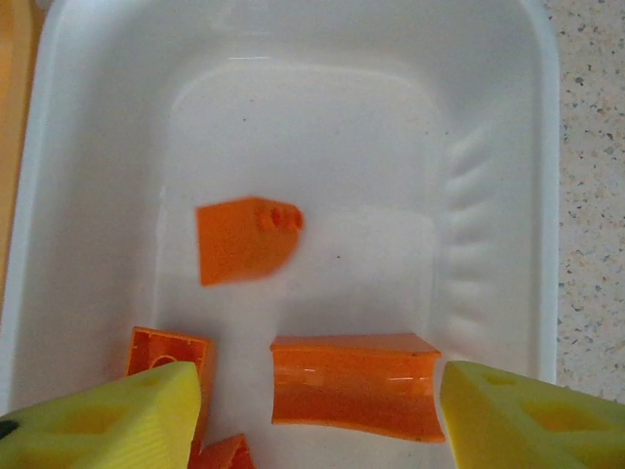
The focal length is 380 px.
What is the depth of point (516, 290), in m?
0.12
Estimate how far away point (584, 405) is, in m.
0.07
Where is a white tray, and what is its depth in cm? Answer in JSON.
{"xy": [397, 117], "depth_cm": 17.8}
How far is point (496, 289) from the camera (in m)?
0.13
